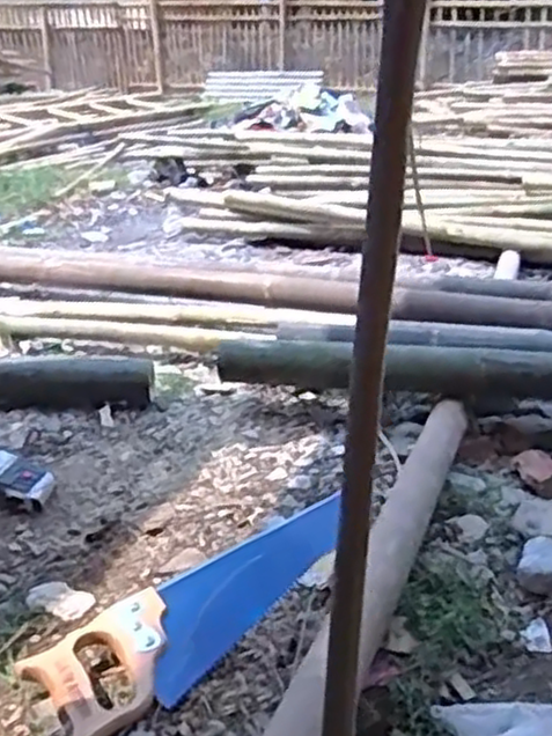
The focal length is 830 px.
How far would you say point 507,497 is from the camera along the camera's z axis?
4.006ft

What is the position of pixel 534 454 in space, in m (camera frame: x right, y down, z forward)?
(0.412, 0.138, 1.295)

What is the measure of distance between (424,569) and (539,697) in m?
0.218

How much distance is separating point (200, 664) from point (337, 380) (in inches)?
24.57

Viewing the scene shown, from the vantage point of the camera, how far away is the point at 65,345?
69.01 inches

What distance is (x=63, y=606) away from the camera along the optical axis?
0.977 metres

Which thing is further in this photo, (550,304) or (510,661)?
(550,304)

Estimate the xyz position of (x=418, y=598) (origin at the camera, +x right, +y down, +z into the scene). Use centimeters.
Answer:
(17.0, 27.5, 97.0)

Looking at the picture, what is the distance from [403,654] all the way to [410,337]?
703 millimetres

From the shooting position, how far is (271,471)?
1.280m

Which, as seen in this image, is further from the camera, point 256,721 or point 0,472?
point 0,472

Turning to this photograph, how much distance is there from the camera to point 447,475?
1.227 metres

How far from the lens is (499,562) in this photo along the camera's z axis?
41.47 inches

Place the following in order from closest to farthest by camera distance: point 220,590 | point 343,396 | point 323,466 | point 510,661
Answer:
point 510,661 < point 220,590 < point 323,466 < point 343,396

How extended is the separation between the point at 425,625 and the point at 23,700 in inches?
17.21

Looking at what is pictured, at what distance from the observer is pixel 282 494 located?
3.975ft

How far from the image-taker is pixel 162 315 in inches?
73.07

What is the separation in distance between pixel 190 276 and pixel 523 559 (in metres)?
1.229

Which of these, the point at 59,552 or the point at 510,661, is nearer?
the point at 510,661

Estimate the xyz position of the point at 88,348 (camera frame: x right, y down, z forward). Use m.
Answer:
(-0.387, -0.038, 1.742)

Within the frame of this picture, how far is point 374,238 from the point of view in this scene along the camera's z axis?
0.234m

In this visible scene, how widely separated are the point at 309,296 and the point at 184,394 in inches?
16.23

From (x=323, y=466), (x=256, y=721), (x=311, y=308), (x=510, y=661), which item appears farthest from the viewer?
(x=311, y=308)
